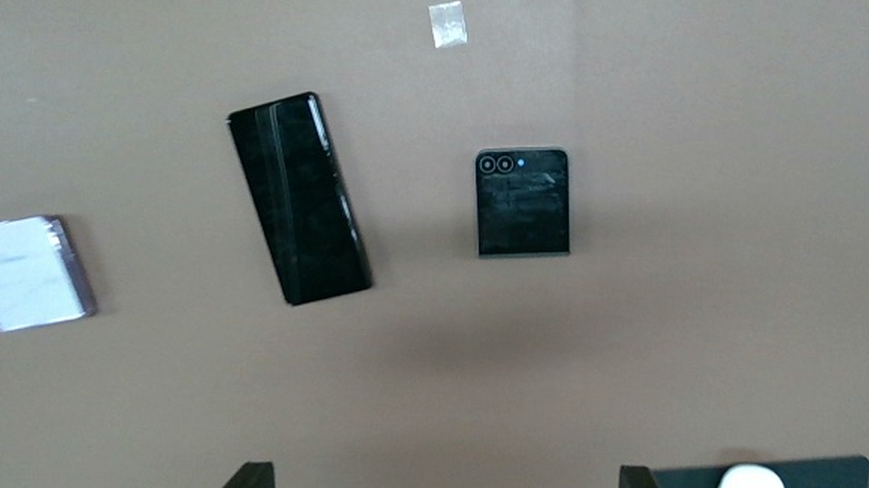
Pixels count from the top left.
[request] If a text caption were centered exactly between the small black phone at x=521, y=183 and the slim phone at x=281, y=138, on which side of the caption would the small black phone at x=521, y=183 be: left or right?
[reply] Right.
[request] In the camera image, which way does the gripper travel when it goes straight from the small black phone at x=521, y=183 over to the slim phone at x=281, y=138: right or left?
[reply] Left.
